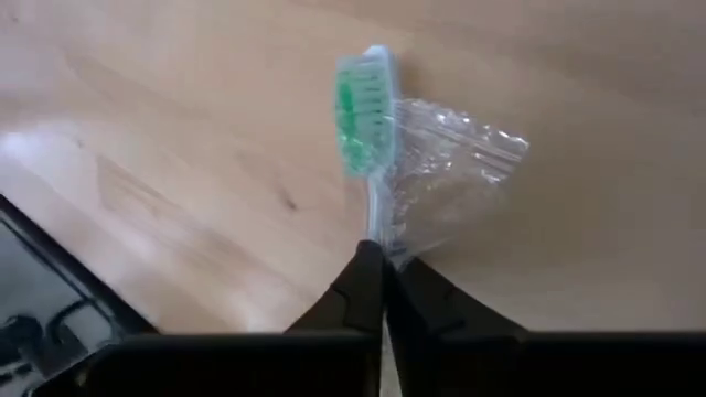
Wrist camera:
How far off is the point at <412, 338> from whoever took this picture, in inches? 2.9in
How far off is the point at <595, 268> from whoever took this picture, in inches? 3.2in
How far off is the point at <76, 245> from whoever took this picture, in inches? 8.8in
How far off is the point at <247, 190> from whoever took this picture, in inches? 5.1in
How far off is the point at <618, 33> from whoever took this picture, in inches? 2.7in
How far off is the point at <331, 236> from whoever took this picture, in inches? 4.6in
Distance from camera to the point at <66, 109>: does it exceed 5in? yep
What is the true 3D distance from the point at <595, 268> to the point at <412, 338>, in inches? 1.8in
